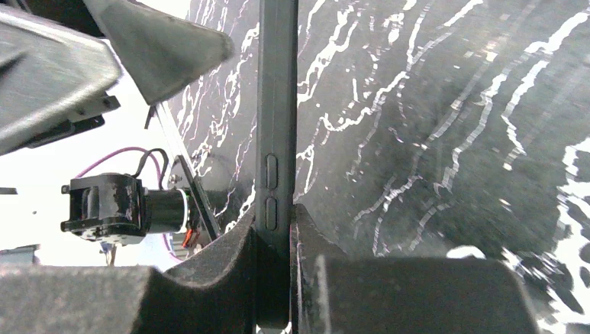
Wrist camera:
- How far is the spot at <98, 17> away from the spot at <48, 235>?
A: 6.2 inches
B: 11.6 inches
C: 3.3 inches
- B
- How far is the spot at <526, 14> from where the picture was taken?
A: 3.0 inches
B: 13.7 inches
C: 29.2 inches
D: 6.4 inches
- D
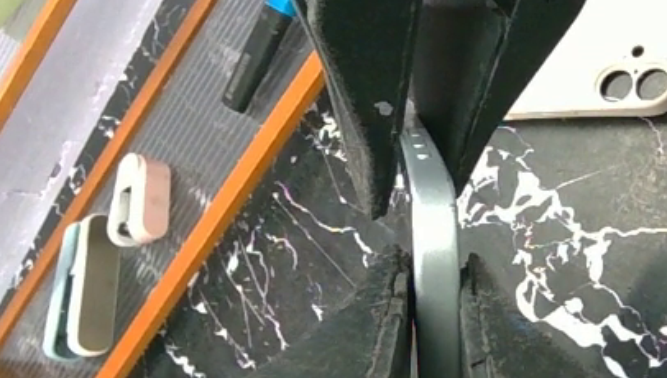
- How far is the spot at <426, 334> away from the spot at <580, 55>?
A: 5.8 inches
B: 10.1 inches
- B
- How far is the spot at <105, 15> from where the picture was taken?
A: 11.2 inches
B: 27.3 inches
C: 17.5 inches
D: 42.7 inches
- B
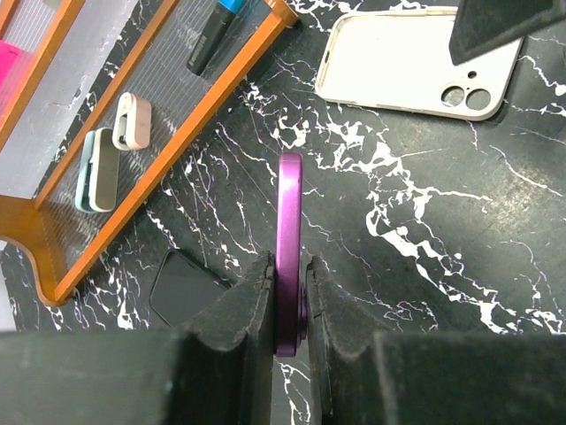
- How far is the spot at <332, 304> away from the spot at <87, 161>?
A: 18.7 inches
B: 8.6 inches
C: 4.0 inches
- A
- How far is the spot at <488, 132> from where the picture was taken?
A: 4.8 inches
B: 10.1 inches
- B
